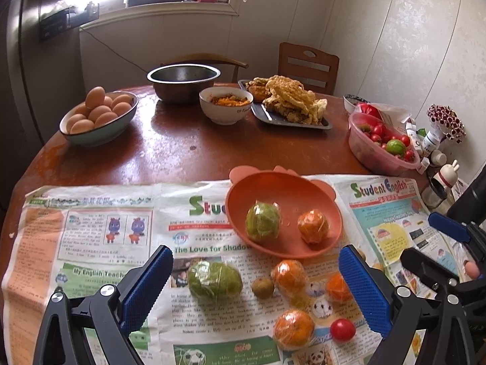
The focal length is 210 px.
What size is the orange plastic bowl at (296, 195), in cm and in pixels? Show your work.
True size ≈ 15.7 cm
Edges: (226, 196), (342, 230)
Apparent size = √((342 - 226)² + (230 - 196)²) = 121 px
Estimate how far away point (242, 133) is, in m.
0.41
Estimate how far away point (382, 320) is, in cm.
5.8
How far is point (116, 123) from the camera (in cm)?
29.8
